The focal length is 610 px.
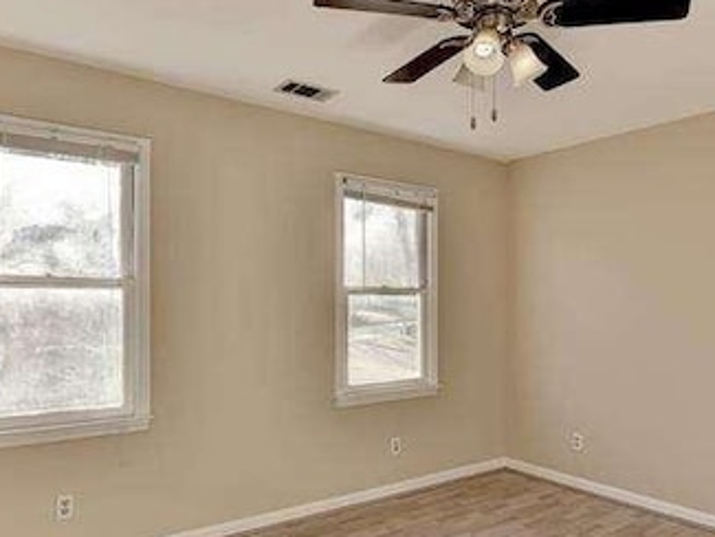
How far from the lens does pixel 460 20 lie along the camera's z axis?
2212 millimetres

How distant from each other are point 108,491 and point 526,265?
3.40m

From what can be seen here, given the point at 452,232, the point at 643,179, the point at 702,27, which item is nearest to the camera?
the point at 702,27

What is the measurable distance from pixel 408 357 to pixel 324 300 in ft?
2.90

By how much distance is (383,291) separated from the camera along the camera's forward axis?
446 centimetres

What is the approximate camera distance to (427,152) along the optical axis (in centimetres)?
475

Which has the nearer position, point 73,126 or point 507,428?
point 73,126

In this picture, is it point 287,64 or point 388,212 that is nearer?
point 287,64

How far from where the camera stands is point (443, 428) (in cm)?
470

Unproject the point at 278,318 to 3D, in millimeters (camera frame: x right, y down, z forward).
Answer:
(-480, 328, 4000)

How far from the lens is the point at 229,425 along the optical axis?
3.79 metres

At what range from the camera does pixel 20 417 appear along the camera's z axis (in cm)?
322

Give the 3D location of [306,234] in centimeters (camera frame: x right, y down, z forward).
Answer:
(-30, -21, 413)

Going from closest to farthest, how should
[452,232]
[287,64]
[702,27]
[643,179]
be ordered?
[702,27]
[287,64]
[643,179]
[452,232]

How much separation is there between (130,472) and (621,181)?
145 inches

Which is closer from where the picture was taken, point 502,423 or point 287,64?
point 287,64

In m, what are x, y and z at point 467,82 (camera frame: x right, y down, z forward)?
(0.51, -0.82, 2.74)

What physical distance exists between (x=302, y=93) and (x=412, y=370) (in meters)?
2.14

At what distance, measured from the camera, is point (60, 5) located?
112 inches

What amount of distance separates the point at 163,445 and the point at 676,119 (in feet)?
12.5

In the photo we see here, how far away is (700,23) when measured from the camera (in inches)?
102

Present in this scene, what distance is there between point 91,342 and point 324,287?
1.42 m

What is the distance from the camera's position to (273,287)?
3.99 m
